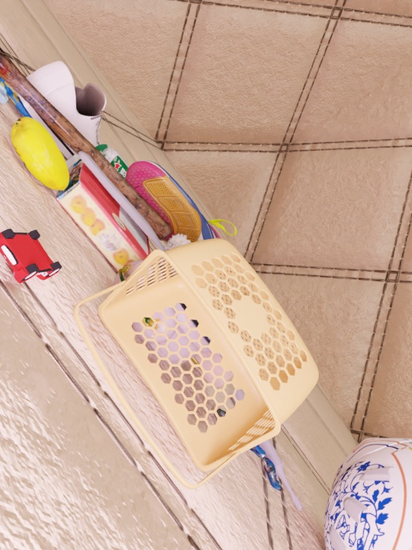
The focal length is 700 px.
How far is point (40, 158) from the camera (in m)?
0.777
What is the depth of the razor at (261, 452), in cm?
86.1
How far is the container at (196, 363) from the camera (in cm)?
61.9
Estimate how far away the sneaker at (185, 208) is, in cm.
99.8
